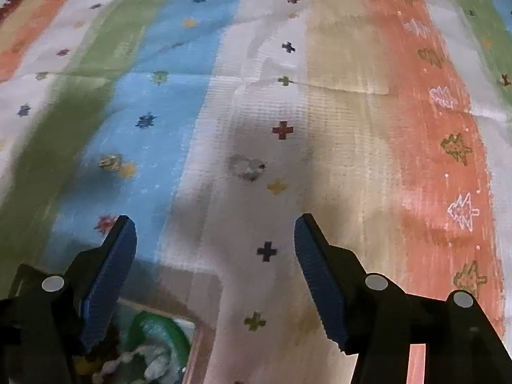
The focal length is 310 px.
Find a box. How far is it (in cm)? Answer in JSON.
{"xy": [192, 365], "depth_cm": 18.7}
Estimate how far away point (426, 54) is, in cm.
32.8
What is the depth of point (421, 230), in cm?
22.2
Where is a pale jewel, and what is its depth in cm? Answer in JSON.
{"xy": [247, 167], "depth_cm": 27.6}
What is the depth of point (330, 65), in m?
0.327
